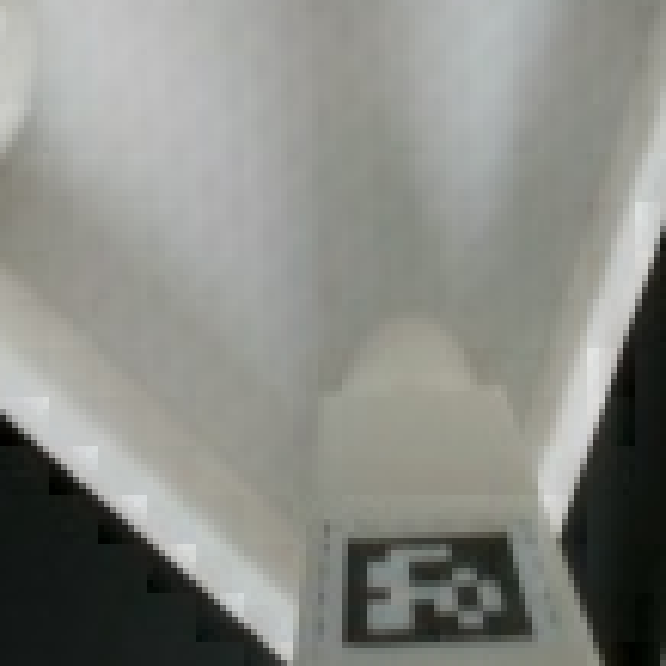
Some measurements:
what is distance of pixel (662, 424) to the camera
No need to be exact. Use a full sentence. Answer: The z-distance from the camera to pixel (662, 424) is 20 centimetres.
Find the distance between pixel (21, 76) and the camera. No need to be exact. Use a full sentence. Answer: The image puts pixel (21, 76) at a depth of 19 centimetres.
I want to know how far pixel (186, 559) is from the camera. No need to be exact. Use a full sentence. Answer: Pixel (186, 559) sits 18 centimetres from the camera.
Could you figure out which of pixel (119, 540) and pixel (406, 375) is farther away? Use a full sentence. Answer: Measured from the camera, the farther of pixel (119, 540) and pixel (406, 375) is pixel (119, 540).
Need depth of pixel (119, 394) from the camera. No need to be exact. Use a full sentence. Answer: Pixel (119, 394) sits 19 centimetres from the camera.
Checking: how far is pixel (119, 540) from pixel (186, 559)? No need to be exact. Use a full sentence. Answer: The distance separating pixel (119, 540) and pixel (186, 559) is roughly 4 centimetres.
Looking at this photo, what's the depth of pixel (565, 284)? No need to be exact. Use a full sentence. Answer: Pixel (565, 284) is at a depth of 19 centimetres.
